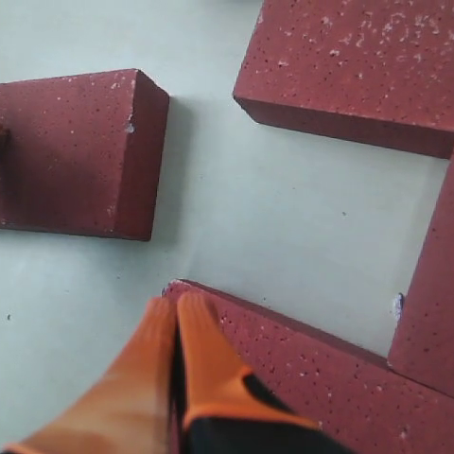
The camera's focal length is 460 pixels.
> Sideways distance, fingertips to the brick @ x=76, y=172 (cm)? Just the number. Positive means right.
-7.1
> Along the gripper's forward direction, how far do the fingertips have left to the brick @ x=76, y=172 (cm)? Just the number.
21.5
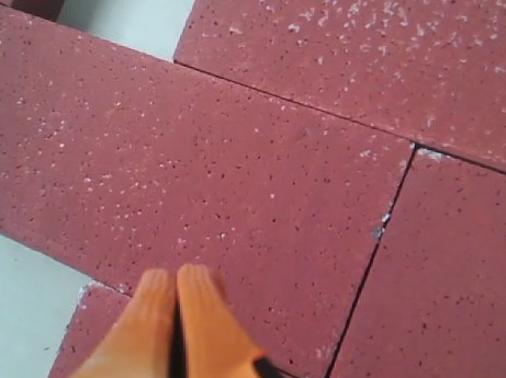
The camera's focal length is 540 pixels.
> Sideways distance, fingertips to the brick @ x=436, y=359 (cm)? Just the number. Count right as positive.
+11.1
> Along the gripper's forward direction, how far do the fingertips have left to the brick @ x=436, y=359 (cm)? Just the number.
8.9
